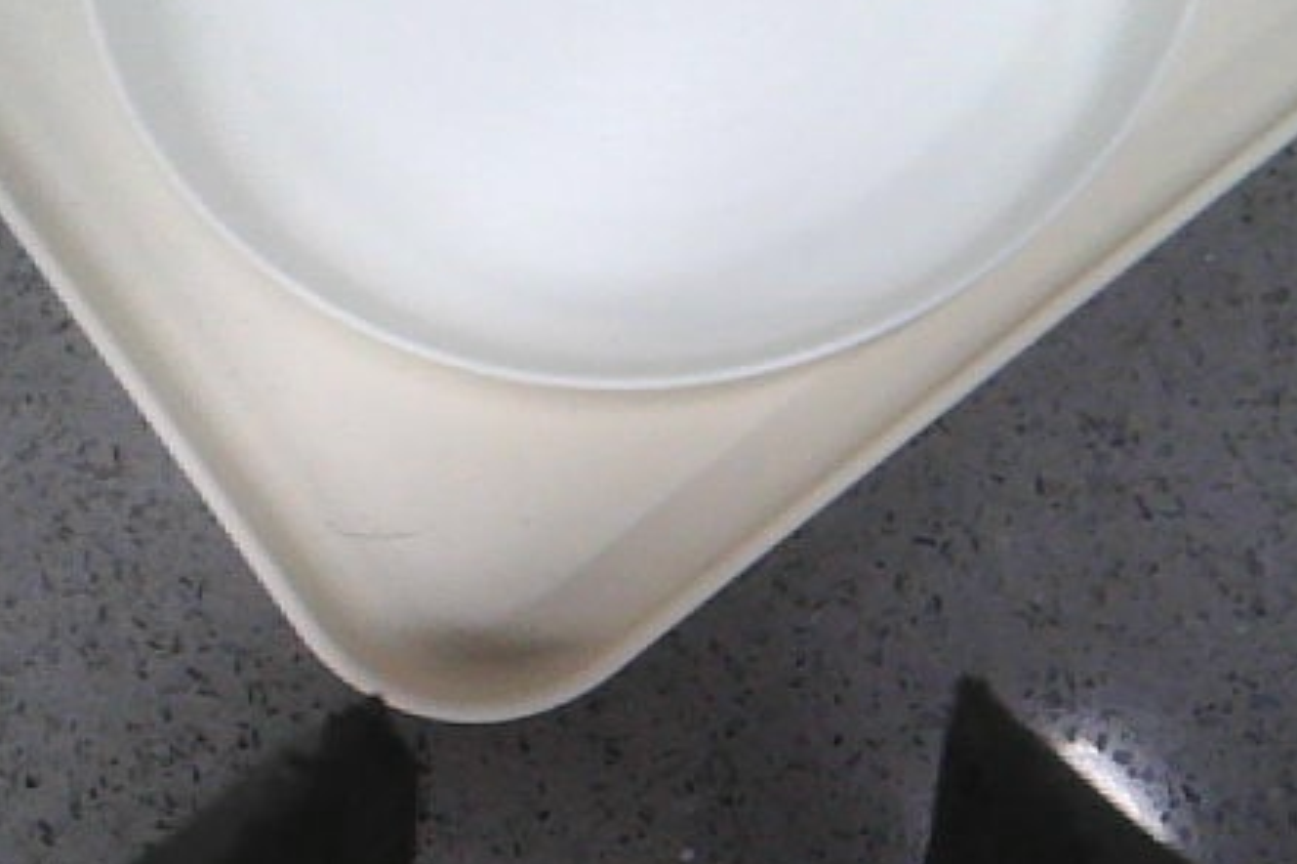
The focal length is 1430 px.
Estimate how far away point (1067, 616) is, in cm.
22.2
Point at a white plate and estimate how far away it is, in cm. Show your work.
Position in the image: (569, 115)
Edges: (139, 118), (1128, 118)
Apparent size = 1128 − 139 = 989 px
Actual size ≈ 16.0 cm
Depth = focal length × actual size ÷ apparent size = 1430 × 16.0 ÷ 989 = 23.1 cm
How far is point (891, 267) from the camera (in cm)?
23.1
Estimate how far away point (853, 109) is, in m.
0.241
